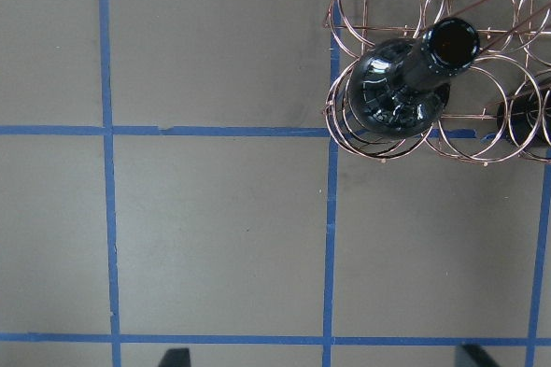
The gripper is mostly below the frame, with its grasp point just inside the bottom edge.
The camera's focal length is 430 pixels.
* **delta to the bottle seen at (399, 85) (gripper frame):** right: 2.3 in, up: 4.6 in, forward: 5.0 in
